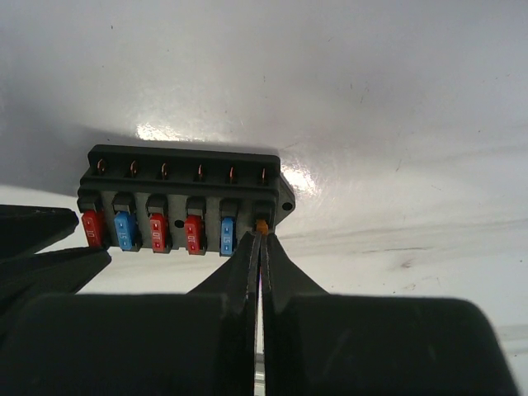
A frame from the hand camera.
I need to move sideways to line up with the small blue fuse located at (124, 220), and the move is 2.3 in left.
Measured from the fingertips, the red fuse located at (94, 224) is 2.8 in away.
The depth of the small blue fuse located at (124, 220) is 5.6 in.
